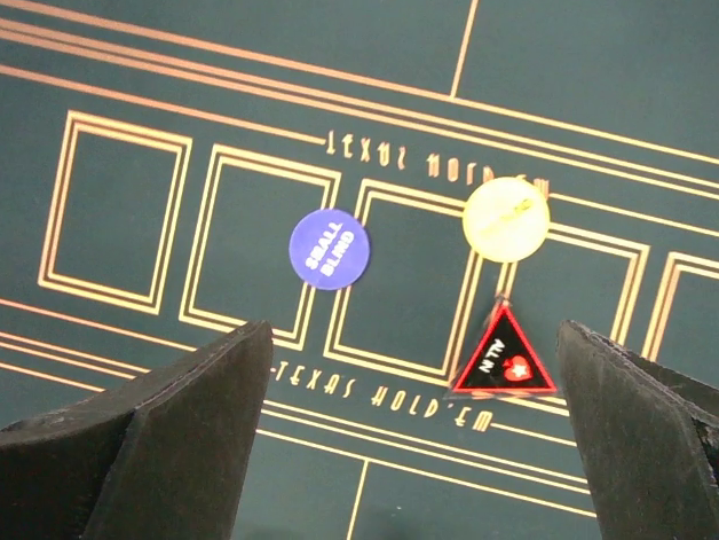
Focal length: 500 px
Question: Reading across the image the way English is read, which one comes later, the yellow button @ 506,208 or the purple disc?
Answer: the yellow button

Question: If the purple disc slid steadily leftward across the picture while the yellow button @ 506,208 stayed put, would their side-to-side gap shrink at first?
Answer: no

